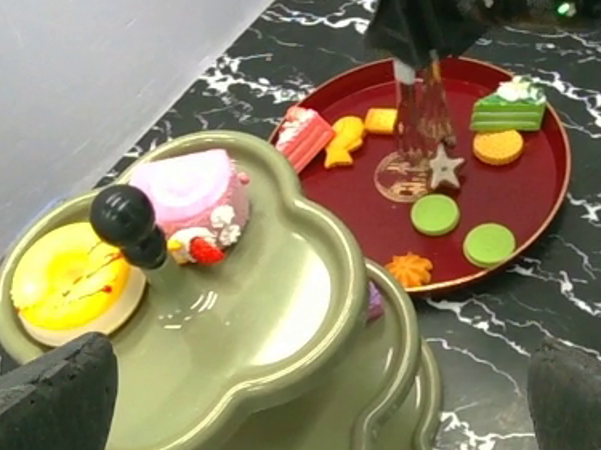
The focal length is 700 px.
In the picture, would the cake slice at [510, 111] be moved right or left to get to the yellow donut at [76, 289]? left
Which way must the black knob move to reach the cake slice, left or right? right
The yellow donut stays put while the cake slice is moved to it. Is that move closer to the camera or farther from the camera? closer
Is the black knob too wide for a parallel gripper with a 40 mm stroke? no
